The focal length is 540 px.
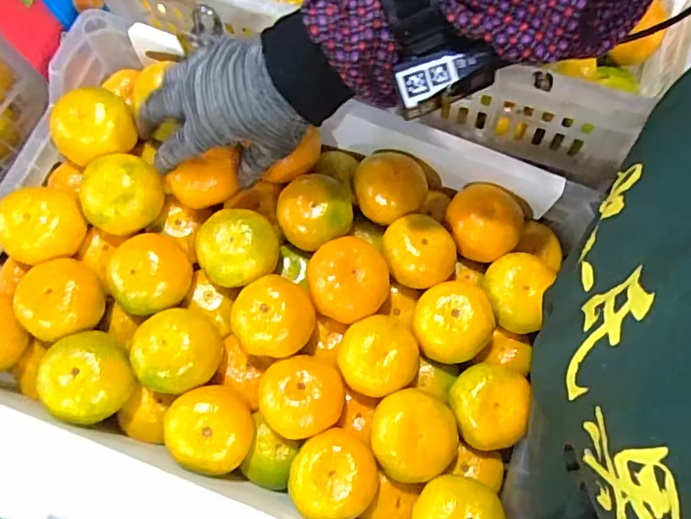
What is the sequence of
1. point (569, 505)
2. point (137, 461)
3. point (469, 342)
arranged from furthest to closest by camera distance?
point (469, 342) > point (137, 461) > point (569, 505)

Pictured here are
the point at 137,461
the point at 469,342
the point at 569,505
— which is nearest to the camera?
the point at 569,505

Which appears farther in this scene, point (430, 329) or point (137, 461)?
point (430, 329)

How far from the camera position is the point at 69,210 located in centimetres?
47.7

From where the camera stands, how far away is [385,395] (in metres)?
0.43

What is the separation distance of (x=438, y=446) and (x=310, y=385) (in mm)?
110

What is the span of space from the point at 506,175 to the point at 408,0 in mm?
184

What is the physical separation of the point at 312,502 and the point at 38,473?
209 millimetres

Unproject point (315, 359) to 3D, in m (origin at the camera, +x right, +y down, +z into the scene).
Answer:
(-0.024, 0.082, 0.447)

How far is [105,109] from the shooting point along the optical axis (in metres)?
0.49

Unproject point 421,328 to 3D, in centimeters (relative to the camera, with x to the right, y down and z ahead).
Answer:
(6.4, 5.8, 45.2)

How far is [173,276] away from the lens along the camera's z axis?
1.483 ft

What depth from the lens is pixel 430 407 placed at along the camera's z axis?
422mm

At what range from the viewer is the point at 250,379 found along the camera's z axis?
0.46 meters

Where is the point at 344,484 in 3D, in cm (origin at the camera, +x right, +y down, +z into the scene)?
(0.0, 16.7, 39.9)

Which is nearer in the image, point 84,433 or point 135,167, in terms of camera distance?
point 84,433

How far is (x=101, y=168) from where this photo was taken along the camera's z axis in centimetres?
46.7

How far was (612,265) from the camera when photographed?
224 millimetres

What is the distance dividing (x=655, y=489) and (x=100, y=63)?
22.12 inches

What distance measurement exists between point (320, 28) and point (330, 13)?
0.48 inches

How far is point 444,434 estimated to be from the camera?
1.357 feet

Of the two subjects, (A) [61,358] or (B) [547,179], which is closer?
(A) [61,358]

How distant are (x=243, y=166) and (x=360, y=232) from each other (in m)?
0.12
